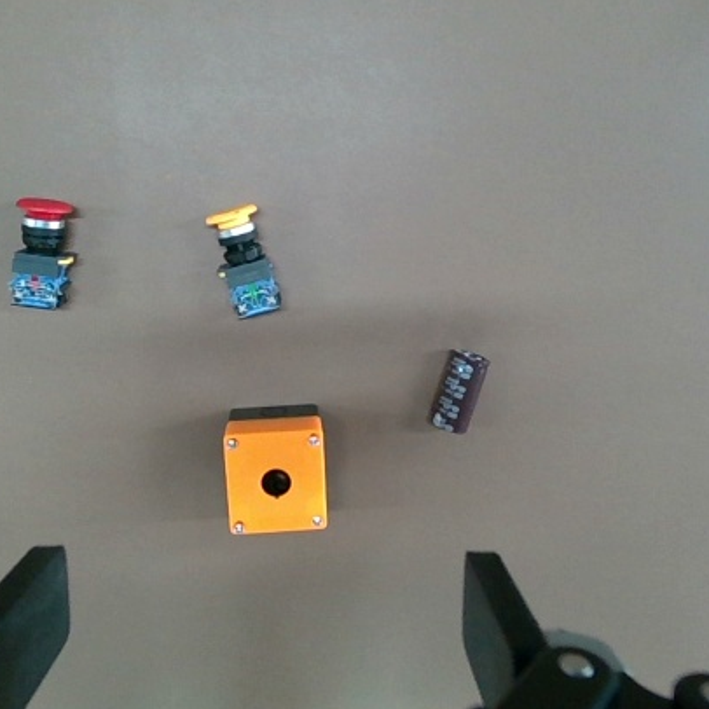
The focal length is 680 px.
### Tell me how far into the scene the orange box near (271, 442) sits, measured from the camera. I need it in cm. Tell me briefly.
Depth: 49.0 cm.

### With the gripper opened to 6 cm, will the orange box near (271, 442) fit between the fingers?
no

